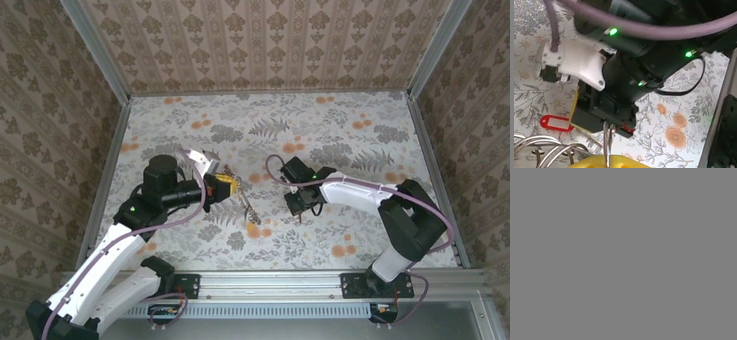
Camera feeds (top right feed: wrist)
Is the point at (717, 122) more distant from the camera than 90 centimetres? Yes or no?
no

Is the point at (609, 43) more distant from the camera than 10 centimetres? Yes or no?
yes

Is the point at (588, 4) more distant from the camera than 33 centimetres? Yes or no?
no

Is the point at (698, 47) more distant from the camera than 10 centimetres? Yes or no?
yes

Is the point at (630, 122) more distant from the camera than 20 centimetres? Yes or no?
yes

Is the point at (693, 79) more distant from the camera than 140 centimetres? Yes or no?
no

